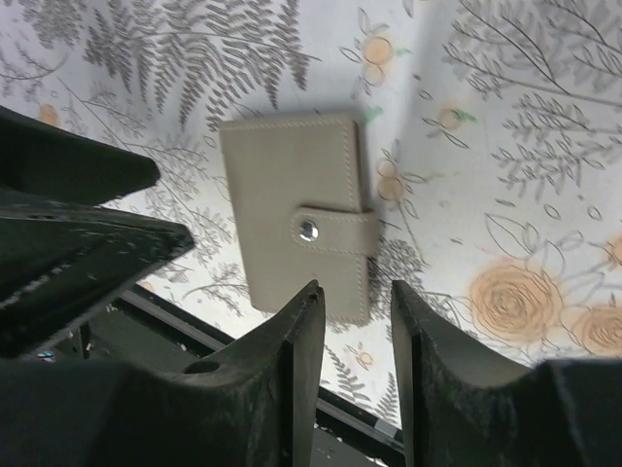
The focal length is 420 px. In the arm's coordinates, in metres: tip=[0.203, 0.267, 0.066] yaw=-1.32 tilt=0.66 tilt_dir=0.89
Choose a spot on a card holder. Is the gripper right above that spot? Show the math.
Card holder: at (305, 224)
Where the gripper would land: (414, 234)
Offset right in the picture ≈ -0.047 m
Offset up in the picture ≈ 0.006 m
Picture right, in the arm's axes = (cos(yaw), sin(yaw)) = (cos(-1.32), sin(-1.32)) = (0.248, -0.969)
Picture up, in the arm's axes = (-sin(yaw), cos(yaw)) = (0.969, 0.248)
Move = offset right · picture right + offset up · picture up = -0.047 · (0.248, -0.969) + 0.006 · (0.969, 0.248) = (-0.006, 0.047) m
Goal = tip + move = (0.203, 0.267) + (-0.006, 0.047) = (0.197, 0.314) m
Distance to move = √((-0.006)² + 0.047²) = 0.047 m
Lined up (within 0.02 m)? 0.047 ≥ 0.02, so no
